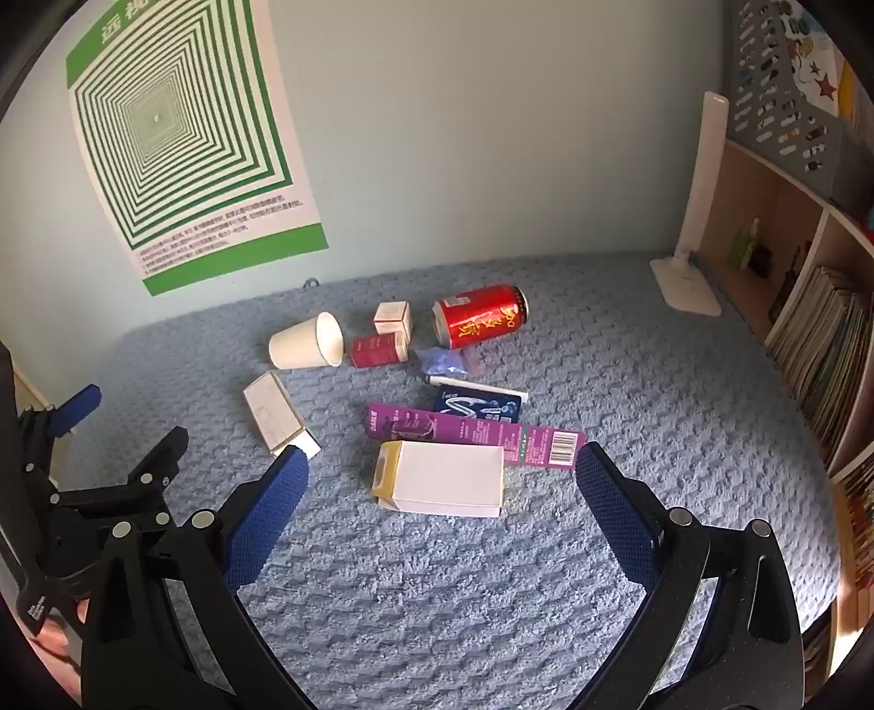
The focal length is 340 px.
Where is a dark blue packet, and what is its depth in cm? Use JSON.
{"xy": [453, 400], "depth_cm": 35.8}
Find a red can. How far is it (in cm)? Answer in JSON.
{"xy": [471, 317], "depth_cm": 39.1}
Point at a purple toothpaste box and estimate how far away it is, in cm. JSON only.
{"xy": [526, 444], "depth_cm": 31.7}
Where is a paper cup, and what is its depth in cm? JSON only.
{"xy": [314, 343], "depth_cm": 39.2}
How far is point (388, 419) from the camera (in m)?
0.35
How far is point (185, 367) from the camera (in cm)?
47.9
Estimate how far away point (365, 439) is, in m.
0.36
